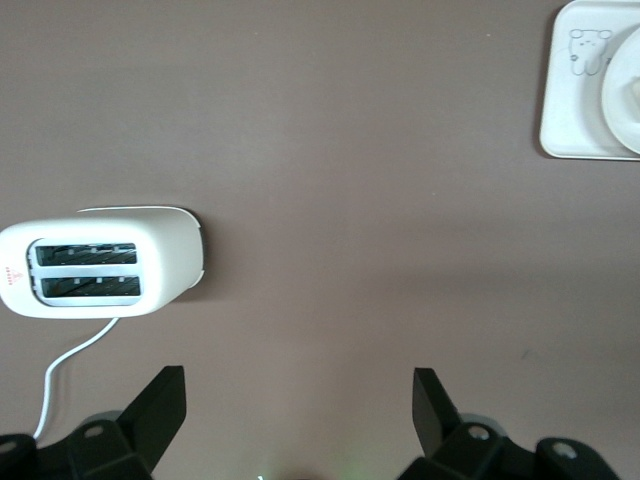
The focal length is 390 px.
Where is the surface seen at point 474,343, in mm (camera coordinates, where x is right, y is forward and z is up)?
(256, 652, -168)

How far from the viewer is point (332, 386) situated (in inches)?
26.44

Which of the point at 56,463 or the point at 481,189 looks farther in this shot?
the point at 481,189

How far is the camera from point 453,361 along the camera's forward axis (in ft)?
2.161

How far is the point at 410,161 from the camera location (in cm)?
60.3

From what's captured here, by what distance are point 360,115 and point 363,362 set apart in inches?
15.98

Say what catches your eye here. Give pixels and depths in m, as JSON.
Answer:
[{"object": "tray", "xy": [575, 99], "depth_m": 0.579}]

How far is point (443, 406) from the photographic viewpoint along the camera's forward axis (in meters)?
0.120

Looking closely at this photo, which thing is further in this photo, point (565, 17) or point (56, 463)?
point (565, 17)

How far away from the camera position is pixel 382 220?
24.42 inches

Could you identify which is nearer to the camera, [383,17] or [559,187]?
[383,17]

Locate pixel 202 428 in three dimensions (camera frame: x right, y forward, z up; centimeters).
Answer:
(-21.7, 69.2, -33.1)

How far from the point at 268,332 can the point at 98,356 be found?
30.4 centimetres

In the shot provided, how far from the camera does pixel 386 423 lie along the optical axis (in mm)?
681

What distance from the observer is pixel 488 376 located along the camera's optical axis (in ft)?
2.171

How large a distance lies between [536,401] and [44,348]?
863 mm

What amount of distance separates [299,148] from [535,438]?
64.7cm

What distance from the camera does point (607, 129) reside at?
586 mm
